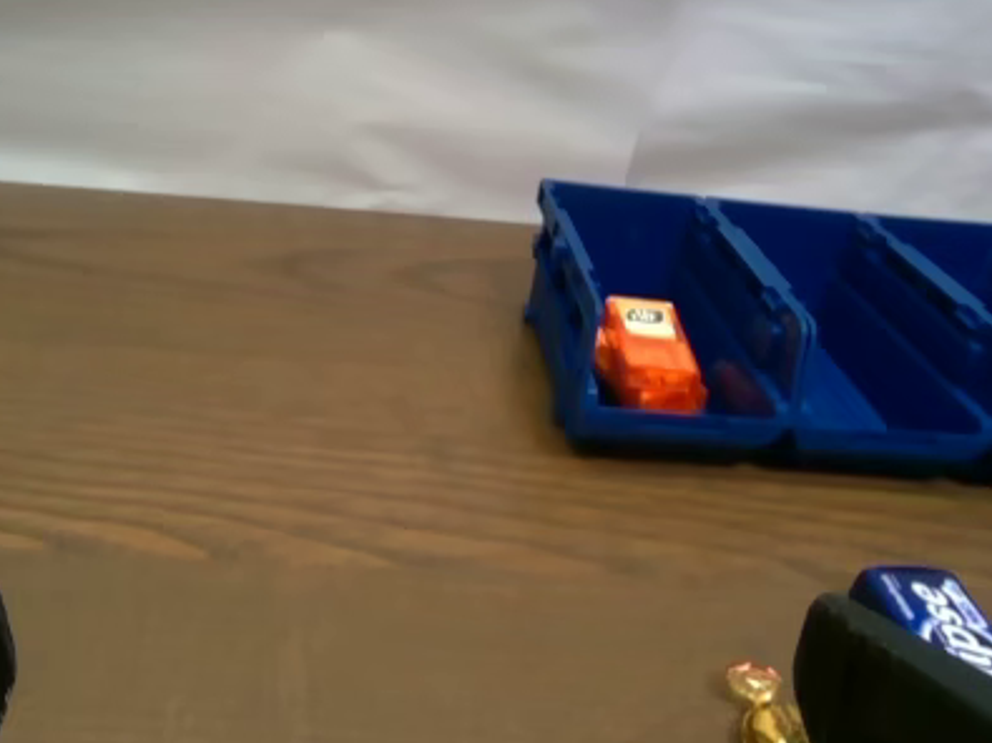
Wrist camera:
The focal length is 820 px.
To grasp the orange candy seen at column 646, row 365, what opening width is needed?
~0.05 meters
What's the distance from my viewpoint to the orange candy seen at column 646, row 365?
~0.39 meters
